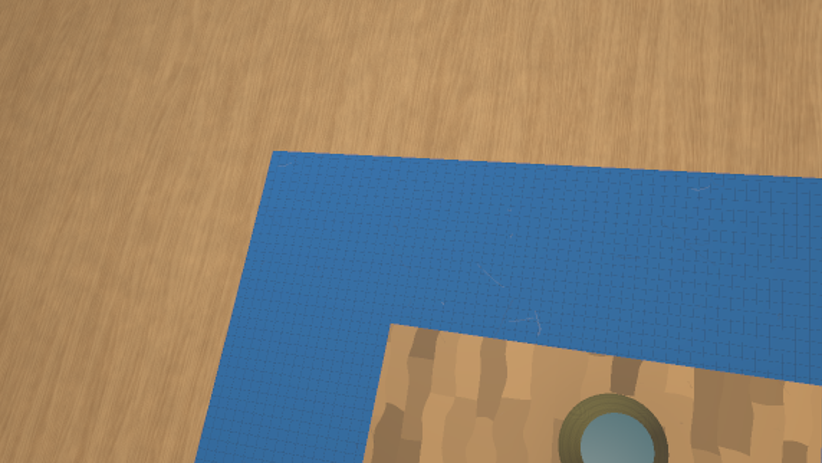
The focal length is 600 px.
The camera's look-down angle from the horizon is 65 degrees.
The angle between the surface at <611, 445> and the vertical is 90 degrees.
